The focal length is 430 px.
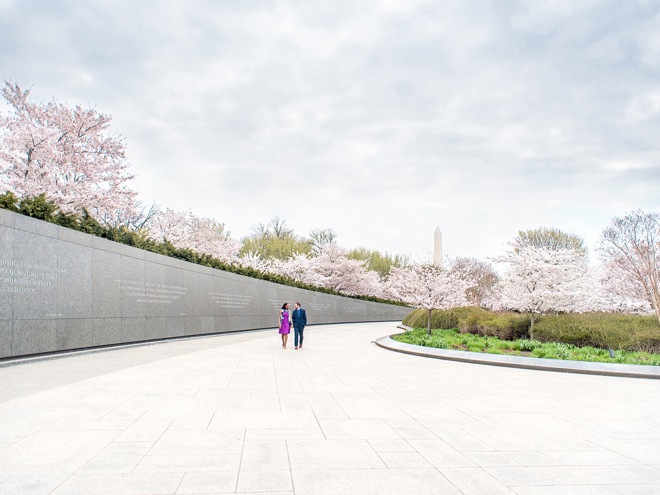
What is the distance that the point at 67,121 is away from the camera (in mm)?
22292

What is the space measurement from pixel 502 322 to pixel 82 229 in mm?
16156

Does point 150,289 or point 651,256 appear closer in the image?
point 150,289

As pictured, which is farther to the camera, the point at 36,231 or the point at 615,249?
the point at 615,249

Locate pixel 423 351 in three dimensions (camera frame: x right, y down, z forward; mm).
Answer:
(3047, 3368, 14088)

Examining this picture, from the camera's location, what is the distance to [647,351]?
43.5ft

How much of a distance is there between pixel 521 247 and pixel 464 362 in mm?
11194

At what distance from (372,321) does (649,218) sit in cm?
2874

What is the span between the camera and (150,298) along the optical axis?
15449 mm

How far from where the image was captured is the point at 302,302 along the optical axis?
32066 millimetres

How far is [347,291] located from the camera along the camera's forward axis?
47.7 meters

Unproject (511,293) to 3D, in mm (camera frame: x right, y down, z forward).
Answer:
(7326, 1878, 17533)

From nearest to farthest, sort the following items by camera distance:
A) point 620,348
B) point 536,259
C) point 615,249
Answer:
point 620,348
point 536,259
point 615,249

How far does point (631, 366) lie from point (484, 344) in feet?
16.3

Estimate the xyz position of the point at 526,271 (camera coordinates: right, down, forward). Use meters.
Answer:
(7.86, 0.97, 17.39)

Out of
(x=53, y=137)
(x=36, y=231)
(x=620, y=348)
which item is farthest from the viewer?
(x=53, y=137)

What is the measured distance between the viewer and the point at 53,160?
21.1m

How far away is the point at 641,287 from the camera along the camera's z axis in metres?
24.0

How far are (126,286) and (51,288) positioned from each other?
3360mm

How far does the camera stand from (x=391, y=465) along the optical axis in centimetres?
402

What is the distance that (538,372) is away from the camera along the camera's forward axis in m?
10.7

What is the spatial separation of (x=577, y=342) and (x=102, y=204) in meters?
22.5
